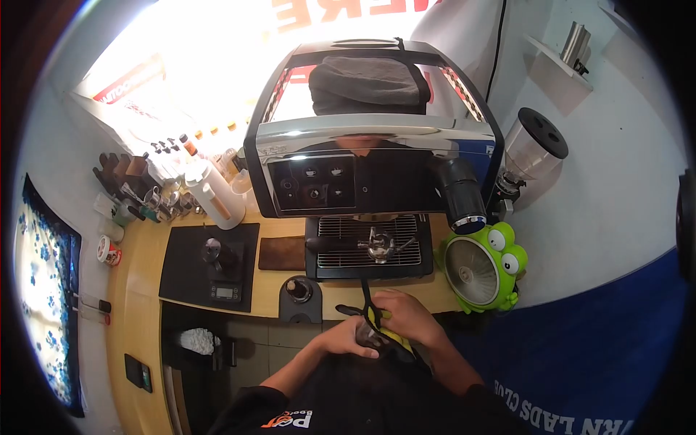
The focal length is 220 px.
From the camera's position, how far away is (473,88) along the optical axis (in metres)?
0.238

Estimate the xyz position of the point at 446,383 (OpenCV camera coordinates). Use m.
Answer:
(0.174, 0.294, 0.313)

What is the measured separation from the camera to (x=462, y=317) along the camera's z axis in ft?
2.415

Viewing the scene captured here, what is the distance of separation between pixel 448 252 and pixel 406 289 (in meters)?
0.177

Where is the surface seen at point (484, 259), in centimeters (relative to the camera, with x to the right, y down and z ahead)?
(29.4, 7.6, 43.7)

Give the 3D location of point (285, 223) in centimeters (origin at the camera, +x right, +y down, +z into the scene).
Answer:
(-22.5, -0.9, 70.9)

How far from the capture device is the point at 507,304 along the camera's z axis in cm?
40.4

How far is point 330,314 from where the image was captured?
588 mm

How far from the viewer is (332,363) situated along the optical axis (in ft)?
1.243

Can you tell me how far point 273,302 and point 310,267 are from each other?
0.197 metres

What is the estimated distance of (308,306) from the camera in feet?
1.985

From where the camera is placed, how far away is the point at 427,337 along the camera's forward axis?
33.4 cm

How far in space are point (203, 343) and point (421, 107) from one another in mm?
1120

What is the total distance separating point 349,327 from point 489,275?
329 millimetres

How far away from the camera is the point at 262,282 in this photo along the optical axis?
629 millimetres

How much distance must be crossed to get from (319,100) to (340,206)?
0.131 m

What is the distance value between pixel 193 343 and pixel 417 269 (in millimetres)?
972

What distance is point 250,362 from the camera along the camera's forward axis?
128.9cm
